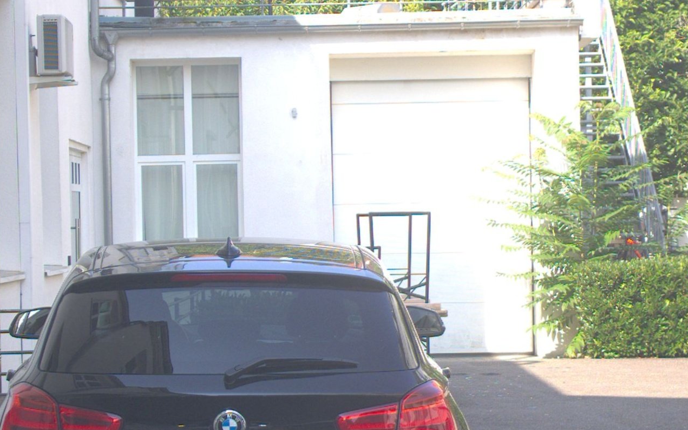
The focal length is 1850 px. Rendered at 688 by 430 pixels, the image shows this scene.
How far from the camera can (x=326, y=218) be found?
866 inches

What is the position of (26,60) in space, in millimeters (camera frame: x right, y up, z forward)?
(-2734, 1321, 15937)

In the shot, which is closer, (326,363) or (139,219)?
(326,363)

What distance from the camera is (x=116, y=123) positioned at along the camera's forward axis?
22.0 metres

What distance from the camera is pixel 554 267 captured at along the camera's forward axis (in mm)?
22550

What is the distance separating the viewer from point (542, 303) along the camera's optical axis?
22.7 metres

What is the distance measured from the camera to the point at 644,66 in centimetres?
3299

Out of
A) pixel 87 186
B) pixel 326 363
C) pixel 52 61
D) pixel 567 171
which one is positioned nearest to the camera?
pixel 326 363

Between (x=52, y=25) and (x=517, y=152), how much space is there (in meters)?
7.55

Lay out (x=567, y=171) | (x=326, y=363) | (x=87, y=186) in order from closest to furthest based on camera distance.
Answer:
(x=326, y=363)
(x=87, y=186)
(x=567, y=171)

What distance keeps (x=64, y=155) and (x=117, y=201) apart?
3270 millimetres

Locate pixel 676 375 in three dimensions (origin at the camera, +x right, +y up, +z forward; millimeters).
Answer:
(3234, -1551, 18075)

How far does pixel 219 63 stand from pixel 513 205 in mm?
3971

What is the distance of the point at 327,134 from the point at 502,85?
234 cm

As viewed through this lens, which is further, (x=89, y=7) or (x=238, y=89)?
(x=238, y=89)

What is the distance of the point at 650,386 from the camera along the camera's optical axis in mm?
16872

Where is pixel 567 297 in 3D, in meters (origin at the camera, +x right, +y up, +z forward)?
(2.63, -0.97, 21.90)

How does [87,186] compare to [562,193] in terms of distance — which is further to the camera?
[562,193]

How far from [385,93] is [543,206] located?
2.39 meters

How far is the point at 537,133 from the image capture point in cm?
2275

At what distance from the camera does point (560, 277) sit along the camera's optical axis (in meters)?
22.0

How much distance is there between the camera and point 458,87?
22727 mm

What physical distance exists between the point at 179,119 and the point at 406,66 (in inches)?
111
